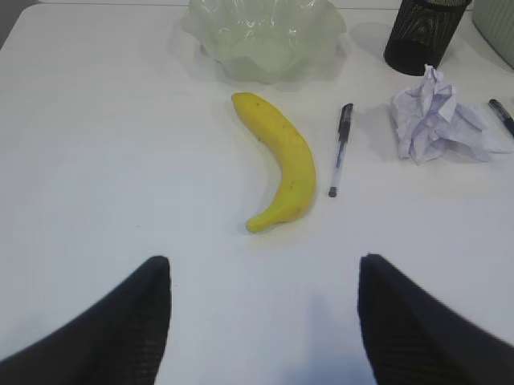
Please report the distance between the lens and the yellow banana at 283,160. (Unit: m)
Answer:
0.419
Need the left-right offset of the yellow banana at 283,160 wrt the fingertips. (Unit: m) Use signs: + is right.
Answer:
+0.023
